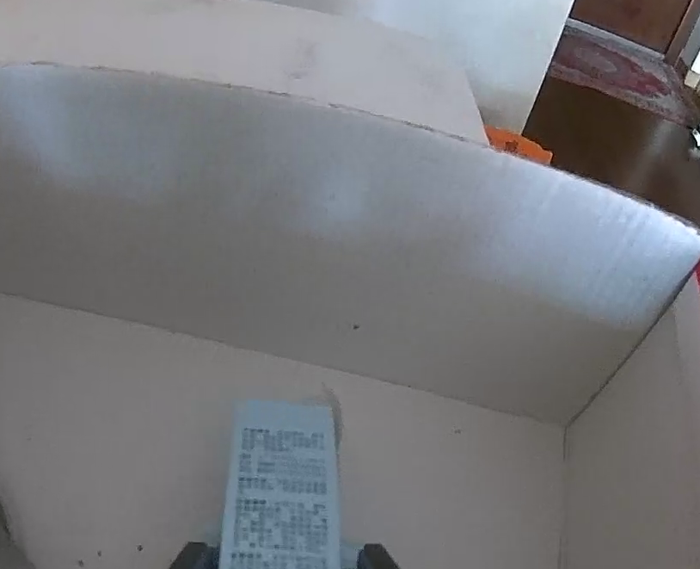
1. Depth order question: does point (189, 281) come after point (410, 64) going away from the camera? (yes/no)
No
2. How far does point (410, 64) sit from point (189, 281)? Say it as you would aloud.
Twenty-eight centimetres
3. how about point (650, 62), is it farther than 100 centimetres from the camera
(yes/no)
Yes
4. hey which is further back, point (510, 555) or point (342, 23)
Point (342, 23)
5. Point (410, 547) and point (197, 121): which one is nearer to the camera?
Point (197, 121)
